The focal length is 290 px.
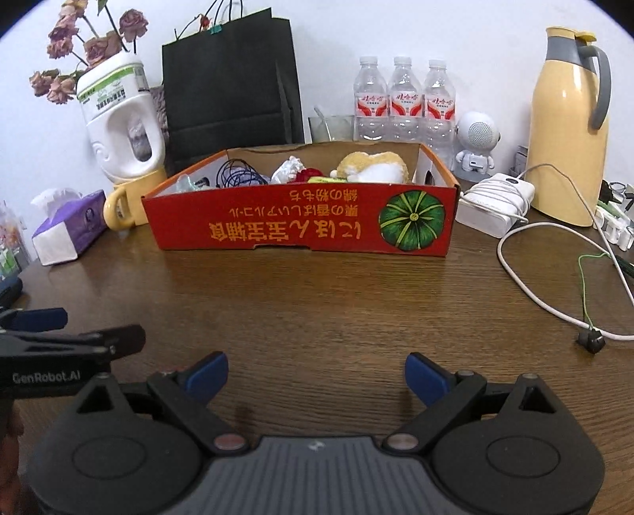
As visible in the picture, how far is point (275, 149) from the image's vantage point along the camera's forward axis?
43.2cm

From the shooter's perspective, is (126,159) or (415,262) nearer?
(415,262)

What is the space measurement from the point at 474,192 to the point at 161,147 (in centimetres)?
44.5

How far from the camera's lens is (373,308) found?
0.210 m

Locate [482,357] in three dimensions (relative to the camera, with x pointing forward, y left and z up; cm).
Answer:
(16.3, -10.6, -4.6)

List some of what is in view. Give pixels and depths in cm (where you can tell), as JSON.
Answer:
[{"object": "black paper bag", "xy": [230, 79], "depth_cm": 40.1}, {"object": "yellow thermos", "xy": [567, 131]}, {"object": "brown wooden counter", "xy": [317, 301], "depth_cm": 22.1}]

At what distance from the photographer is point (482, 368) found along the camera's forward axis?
0.513 ft

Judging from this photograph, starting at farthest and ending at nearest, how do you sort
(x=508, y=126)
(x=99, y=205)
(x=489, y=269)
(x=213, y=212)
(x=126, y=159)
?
(x=508, y=126) > (x=99, y=205) > (x=126, y=159) > (x=213, y=212) > (x=489, y=269)

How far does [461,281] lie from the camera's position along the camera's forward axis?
0.225 m

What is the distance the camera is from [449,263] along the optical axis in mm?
247

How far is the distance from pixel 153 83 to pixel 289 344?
2.275ft

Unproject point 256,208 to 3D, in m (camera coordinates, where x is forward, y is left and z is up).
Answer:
(0.257, 0.055, 0.069)

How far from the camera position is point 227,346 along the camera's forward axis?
191 mm

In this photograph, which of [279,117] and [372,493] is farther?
[279,117]

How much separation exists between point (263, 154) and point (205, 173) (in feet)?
0.334

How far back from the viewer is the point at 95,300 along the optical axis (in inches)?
9.80

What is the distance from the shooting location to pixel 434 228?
0.780 ft

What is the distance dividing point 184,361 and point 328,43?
56.8 centimetres
